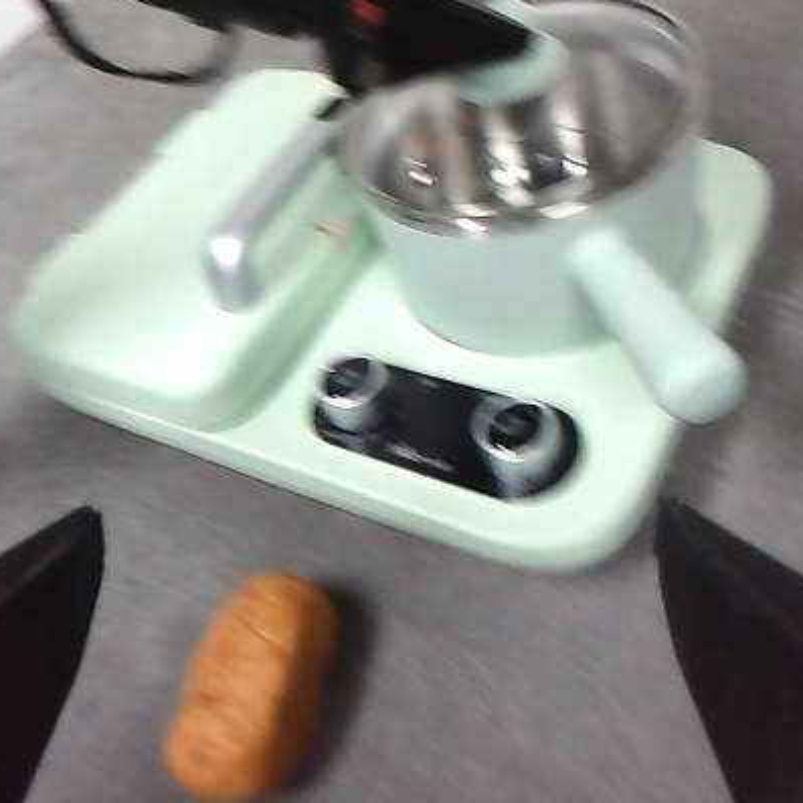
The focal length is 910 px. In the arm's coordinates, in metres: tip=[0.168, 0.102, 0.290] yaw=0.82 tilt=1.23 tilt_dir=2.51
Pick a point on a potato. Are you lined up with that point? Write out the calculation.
Potato: at (255, 684)
Going straight down, the gripper lands: below the image
Offset right in the image ≈ -0.125 m
Offset up in the image ≈ 0.101 m
Image right, in the arm's axes = (cos(yaw), sin(yaw)) = (cos(0.82), sin(0.82)) = (0.682, 0.731)
Image up, in the arm's axes = (-sin(yaw), cos(yaw)) = (-0.731, 0.682)
Move = offset right · image right + offset up · image up = -0.125 · (0.682, 0.731) + 0.101 · (-0.731, 0.682) = (-0.159, -0.022) m
New position = tip + move = (0.168, 0.102) + (-0.159, -0.022) = (0.009, 0.080) m
Length of the move = √((-0.159)² + (-0.022)²) = 0.161 m
Lined up (within 0.02 m)? 0.161 ≥ 0.02, so no
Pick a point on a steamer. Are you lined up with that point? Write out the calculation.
Steamer: at (524, 265)
Going straight down, the gripper lands: below the image
Offset right in the image ≈ 0.015 m
Offset up in the image ≈ 0.224 m
Image right, in the arm's axes = (cos(yaw), sin(yaw)) = (cos(0.82), sin(0.82)) = (0.682, 0.731)
Image up, in the arm's axes = (-sin(yaw), cos(yaw)) = (-0.731, 0.682)
Move = offset right · image right + offset up · image up = 0.015 · (0.682, 0.731) + 0.224 · (-0.731, 0.682) = (-0.154, 0.164) m
New position = tip + move = (0.168, 0.102) + (-0.154, 0.164) = (0.014, 0.266) m
Length of the move = √((-0.154)² + 0.164²) = 0.225 m
Lined up (within 0.02 m)? 0.225 ≥ 0.02, so no
